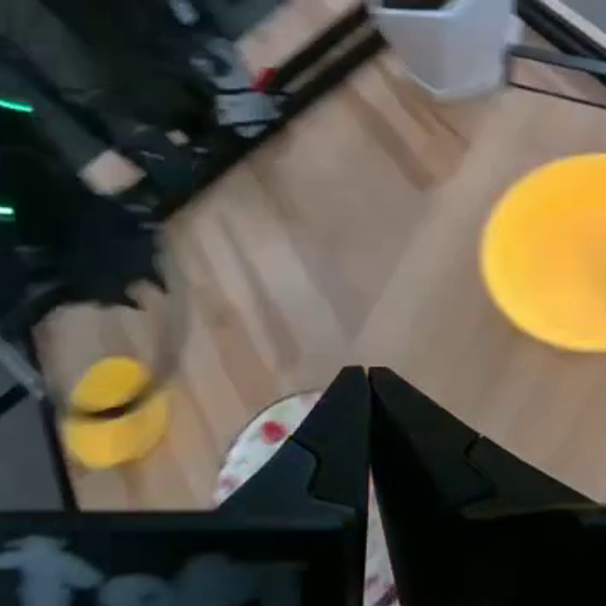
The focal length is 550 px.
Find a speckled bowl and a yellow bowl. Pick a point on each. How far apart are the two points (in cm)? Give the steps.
Speckled bowl: at (265, 438), depth ≈ 32.1 cm
Yellow bowl: at (603, 252), depth ≈ 33.0 cm
Gap in the image plane ≈ 22.9 cm
Depth gap = 33.0 - 32.1 = 0.9 cm
Total distance = √(gap in the image plane² + depth gap²) = √(22.9² + 0.9²) = 22.9 cm
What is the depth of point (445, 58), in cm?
54.4
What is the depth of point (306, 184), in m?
0.652
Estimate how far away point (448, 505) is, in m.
0.059
